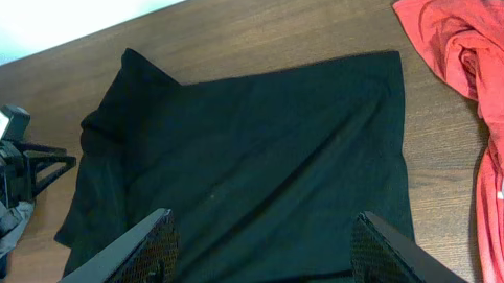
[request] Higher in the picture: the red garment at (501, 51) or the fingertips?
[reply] In the picture, the red garment at (501, 51) appears higher than the fingertips.
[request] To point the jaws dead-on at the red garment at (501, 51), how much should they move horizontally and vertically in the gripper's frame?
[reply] To line the gripper up with the red garment at (501, 51) in its own frame, it should move 29.1 centimeters right and 4.3 centimeters down.
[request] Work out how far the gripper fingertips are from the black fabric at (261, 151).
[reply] It's 42.6 centimeters.
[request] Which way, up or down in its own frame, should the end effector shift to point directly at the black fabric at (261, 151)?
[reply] For pointing at the black fabric at (261, 151), the required vertical shift in the gripper's own frame is down.
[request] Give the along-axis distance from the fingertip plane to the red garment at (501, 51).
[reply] 33.3 centimeters ahead.
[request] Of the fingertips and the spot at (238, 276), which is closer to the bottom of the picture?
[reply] The spot at (238, 276) is closer to the bottom edge than the fingertips.
